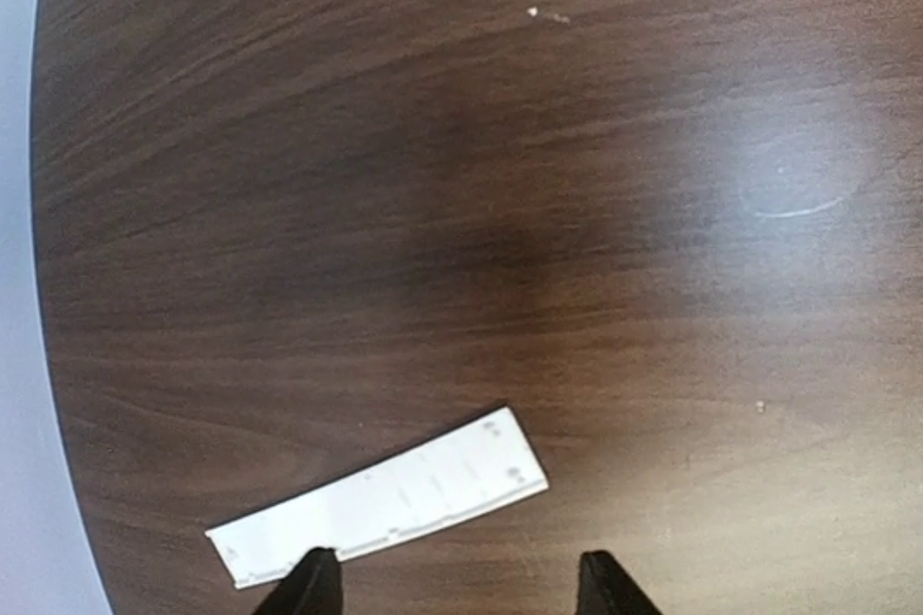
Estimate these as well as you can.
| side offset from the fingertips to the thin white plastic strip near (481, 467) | 0.007 meters right |
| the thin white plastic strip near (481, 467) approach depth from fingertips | 0.076 meters |
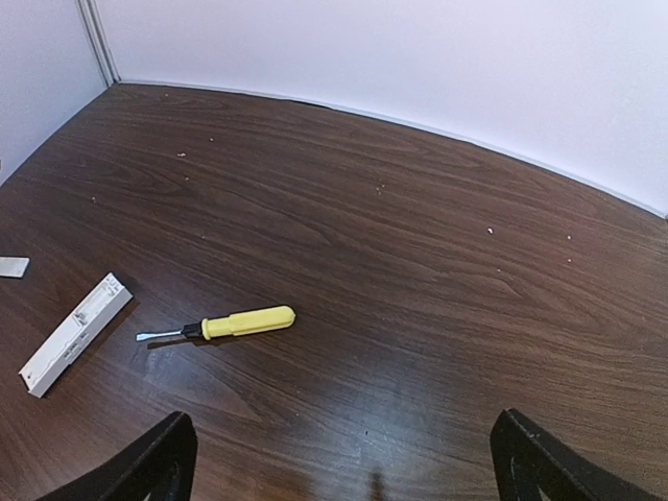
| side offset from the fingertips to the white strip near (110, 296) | 0.227 meters left |
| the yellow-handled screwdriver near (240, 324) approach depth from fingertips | 0.180 meters |
